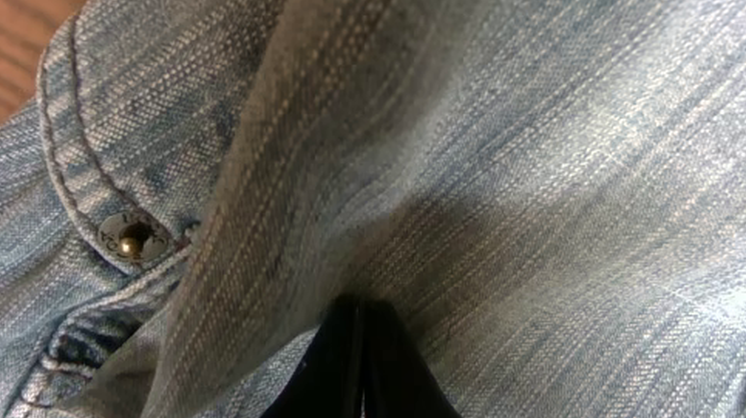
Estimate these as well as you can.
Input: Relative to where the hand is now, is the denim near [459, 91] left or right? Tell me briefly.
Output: Aligning the TCP with the denim near [459, 91] requires a shift to the right.
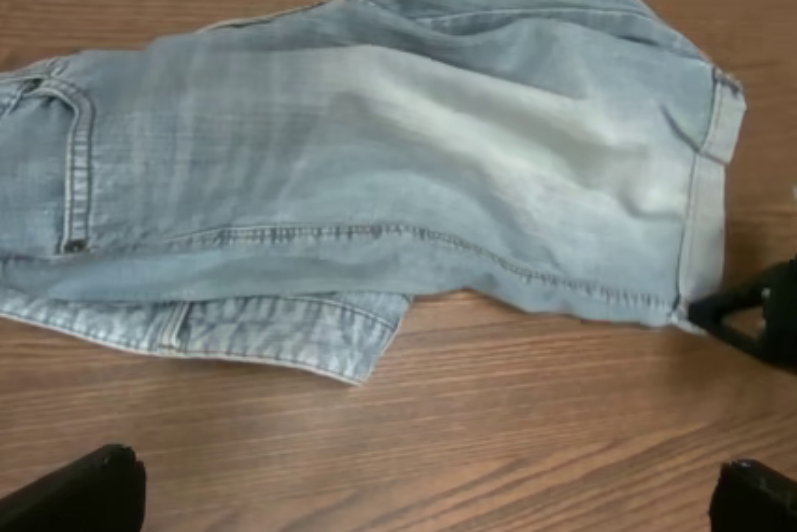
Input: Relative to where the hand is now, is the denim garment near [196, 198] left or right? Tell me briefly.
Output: Aligning the TCP with the denim garment near [196, 198] requires a shift to the left.
